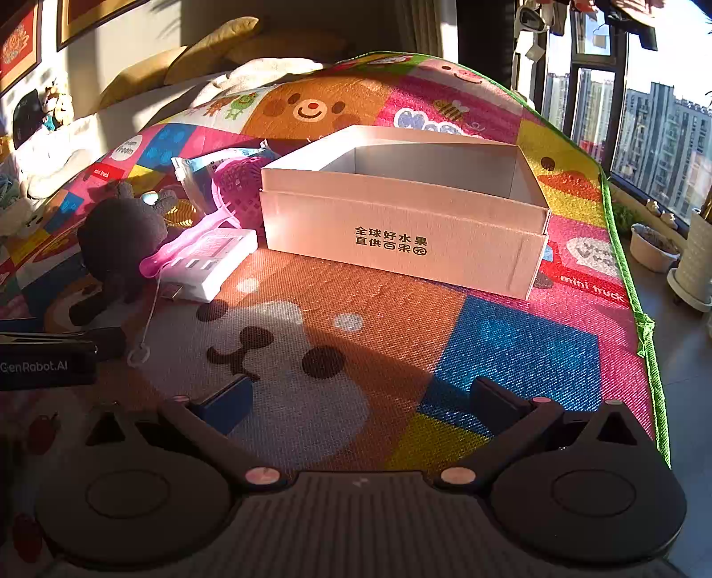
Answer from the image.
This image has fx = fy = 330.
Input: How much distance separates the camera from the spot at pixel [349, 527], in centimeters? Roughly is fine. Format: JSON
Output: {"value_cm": 4}
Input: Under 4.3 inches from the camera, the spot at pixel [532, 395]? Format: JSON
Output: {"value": false}
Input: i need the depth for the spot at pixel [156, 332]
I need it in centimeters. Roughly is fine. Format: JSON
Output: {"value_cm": 18}
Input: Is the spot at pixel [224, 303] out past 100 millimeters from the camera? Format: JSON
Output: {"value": true}
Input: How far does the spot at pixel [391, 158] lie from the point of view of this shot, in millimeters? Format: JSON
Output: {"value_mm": 360}
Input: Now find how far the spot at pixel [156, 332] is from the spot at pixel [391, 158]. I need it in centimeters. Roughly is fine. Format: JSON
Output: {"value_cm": 30}
